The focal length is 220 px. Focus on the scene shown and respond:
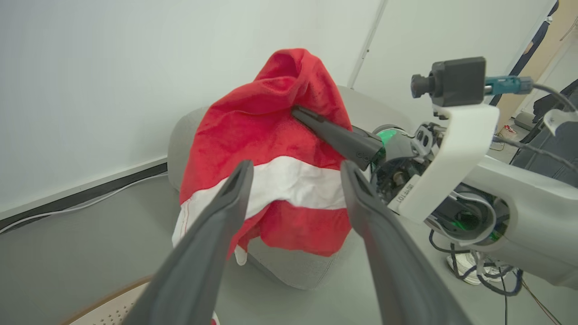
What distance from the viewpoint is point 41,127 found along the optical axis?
496 millimetres

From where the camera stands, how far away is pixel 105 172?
66.2cm

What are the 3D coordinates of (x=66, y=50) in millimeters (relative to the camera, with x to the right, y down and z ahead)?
(-479, -229, 450)

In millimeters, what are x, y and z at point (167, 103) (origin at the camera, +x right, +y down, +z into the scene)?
(-380, -166, 690)

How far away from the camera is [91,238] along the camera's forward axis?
530 millimetres

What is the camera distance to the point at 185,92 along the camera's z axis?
0.716 m

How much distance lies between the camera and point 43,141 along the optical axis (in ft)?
1.689

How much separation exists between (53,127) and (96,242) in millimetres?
303

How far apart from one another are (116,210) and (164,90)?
14.79 inches

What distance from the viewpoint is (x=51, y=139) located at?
52.8cm

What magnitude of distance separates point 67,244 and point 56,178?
7.84 inches

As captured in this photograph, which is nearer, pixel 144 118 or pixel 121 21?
pixel 121 21

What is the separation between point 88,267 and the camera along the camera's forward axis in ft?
1.558

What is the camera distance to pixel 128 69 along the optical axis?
569 mm

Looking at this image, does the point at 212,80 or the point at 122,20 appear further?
the point at 212,80

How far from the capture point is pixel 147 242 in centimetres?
55.8

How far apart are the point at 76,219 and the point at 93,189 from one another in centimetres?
10.6

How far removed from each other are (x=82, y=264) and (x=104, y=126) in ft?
1.169

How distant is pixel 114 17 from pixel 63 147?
14.15 inches

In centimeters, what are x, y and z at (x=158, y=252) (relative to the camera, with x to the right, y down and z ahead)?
(-32.6, 24.0, 54.6)
